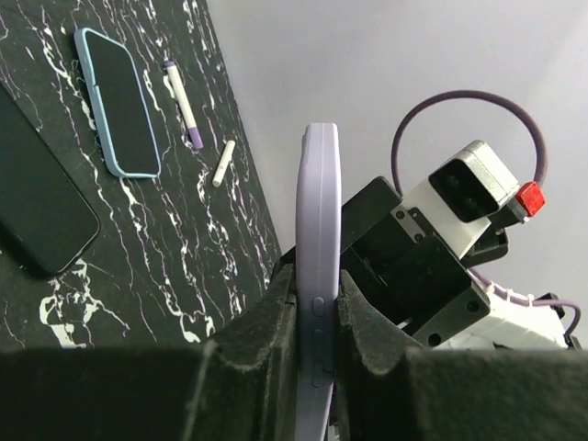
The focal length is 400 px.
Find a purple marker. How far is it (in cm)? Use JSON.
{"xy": [171, 66], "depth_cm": 54.3}
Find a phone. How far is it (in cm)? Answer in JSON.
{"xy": [119, 110], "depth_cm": 40.9}
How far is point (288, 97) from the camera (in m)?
0.80
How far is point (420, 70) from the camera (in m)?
0.74
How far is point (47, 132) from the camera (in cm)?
32.9
